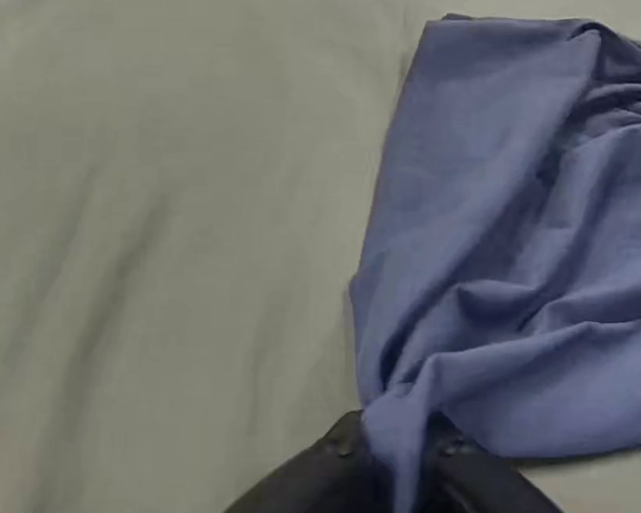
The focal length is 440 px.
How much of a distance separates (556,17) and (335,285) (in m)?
0.399

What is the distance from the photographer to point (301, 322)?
6.74 inches

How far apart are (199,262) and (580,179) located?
0.566 feet

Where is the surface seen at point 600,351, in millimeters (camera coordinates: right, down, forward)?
(97, 35, 134)

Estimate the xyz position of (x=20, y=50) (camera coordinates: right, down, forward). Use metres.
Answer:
(-0.327, -0.207, 0.376)

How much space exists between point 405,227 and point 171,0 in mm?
400

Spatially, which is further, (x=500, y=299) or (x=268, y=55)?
(x=268, y=55)

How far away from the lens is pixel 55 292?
0.185 meters

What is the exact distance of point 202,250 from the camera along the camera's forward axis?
0.195m

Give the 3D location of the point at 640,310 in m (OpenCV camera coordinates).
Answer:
(0.123, 0.023, 0.142)

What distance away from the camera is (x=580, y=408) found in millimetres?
126

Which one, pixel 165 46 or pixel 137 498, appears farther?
pixel 165 46

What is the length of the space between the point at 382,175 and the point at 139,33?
296 millimetres

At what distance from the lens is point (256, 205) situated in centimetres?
21.1

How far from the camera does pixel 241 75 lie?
293 mm

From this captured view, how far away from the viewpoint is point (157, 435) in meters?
0.146

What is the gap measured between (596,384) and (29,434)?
211 mm

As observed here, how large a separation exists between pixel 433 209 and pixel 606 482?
12.4 centimetres

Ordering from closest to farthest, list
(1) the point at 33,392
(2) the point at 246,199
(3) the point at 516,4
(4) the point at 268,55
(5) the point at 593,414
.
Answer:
1. (5) the point at 593,414
2. (1) the point at 33,392
3. (2) the point at 246,199
4. (4) the point at 268,55
5. (3) the point at 516,4

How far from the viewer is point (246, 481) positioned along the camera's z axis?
135 mm

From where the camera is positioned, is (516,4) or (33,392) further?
(516,4)

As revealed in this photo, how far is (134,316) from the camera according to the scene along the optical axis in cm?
17.6

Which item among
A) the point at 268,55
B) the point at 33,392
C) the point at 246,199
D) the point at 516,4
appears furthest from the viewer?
the point at 516,4
